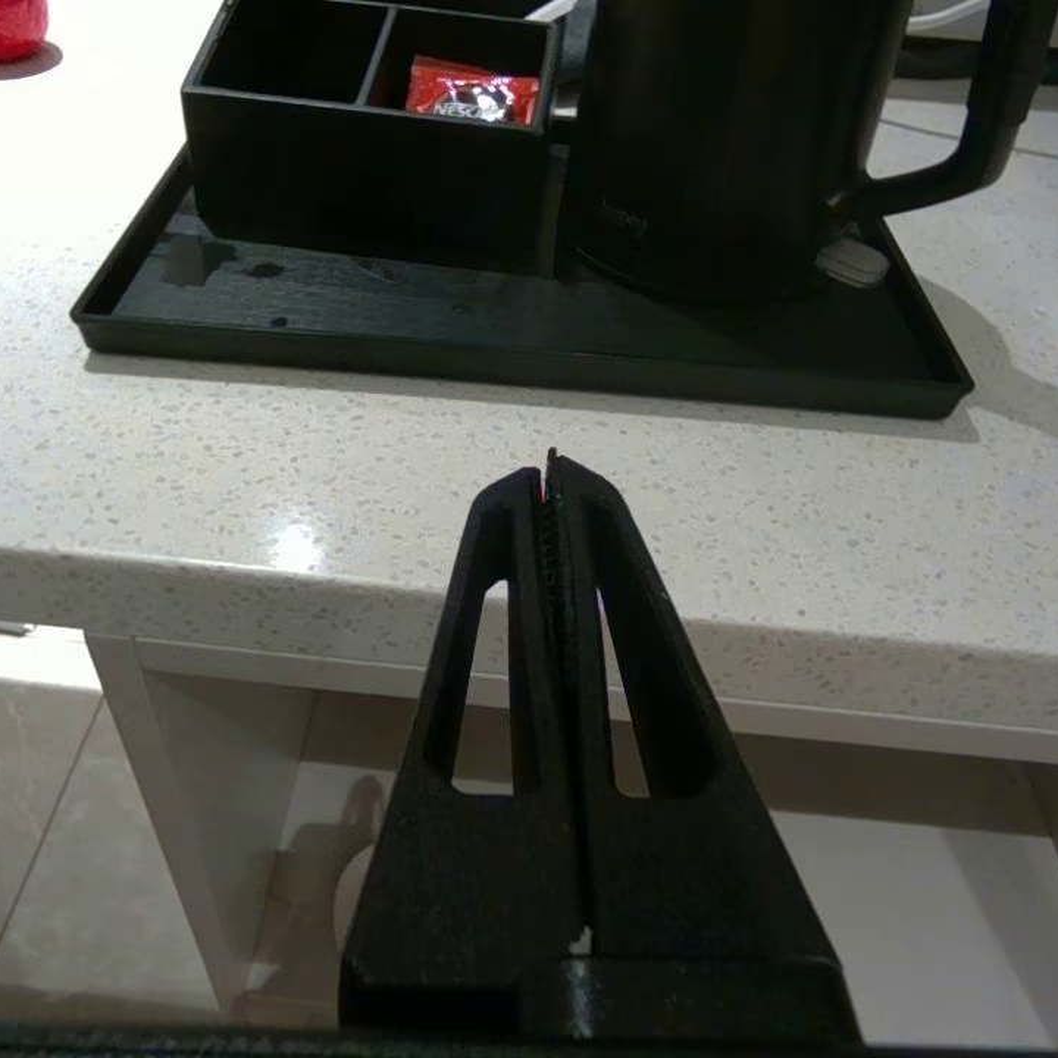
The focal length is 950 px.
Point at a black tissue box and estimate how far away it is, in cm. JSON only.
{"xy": [343, 174], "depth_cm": 41.3}
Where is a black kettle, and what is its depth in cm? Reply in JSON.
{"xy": [735, 85], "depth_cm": 35.6}
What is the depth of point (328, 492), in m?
0.307
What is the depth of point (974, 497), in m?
0.332
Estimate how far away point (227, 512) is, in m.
0.299
